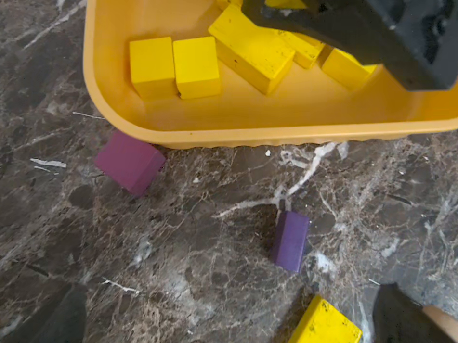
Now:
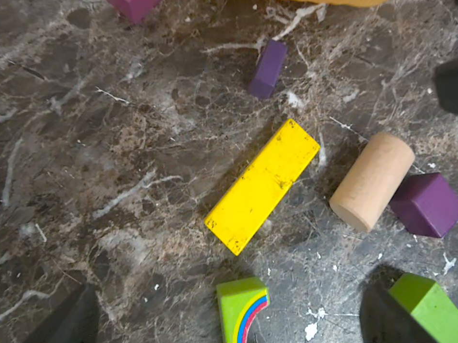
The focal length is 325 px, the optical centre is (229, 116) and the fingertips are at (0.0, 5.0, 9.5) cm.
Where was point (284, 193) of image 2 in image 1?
out of view
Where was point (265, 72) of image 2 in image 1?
[289, 251]
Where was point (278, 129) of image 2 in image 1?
[309, 309]
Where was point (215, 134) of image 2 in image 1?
[237, 319]
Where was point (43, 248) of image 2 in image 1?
out of view
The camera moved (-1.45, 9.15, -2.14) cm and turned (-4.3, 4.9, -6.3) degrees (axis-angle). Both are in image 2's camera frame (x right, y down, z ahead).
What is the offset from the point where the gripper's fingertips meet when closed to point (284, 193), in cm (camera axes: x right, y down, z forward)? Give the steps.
In image 1: out of view, so can't triangulate
Depth by eye ≈ 21.7 cm
Right of the camera ≈ 3.7 cm
Down from the camera ≈ 4.8 cm
Offset = (right, down, depth) − fingertips = (3.7, 4.8, 21.7) − (0.0, 5.0, 9.5) = (3.7, -0.2, 12.2) cm
Would the fingertips close on that exact spot? no
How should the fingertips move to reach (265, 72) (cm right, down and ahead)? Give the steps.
In image 1: (289, 251)
Lens distortion: small
With the camera's turn undone = (289, 251) rotated by (4.3, -4.9, 6.3) degrees = (246, 226)
Parallax in y = 226 − 72 = 154 px
Pixels from centre = 226 − 116 = 110 px
Depth = (focal length × move down − pixels from centre × move ahead) / parallax = (325 × 9.15 − 110 × (-2.14)) / 154 = (2973.75 − (-235.4)) / 154 = 3209.15 / 154 = 20.8 cm
Right of the camera = (x − centre x) × depth / focal length = (265 − 229) × 20.8 / 325 = 2.3 cm
Down from the camera = (y − centre y) × depth / focal length = (72 − 116) × 20.8 / 325 = -2.8 cm
Offset = (right, down, depth) − fingertips = (2.3, -2.8, 20.8) − (0.0, 5.0, 9.5) = (2.3, -7.8, 11.3) cm
Would the fingertips close on that exact spot? no
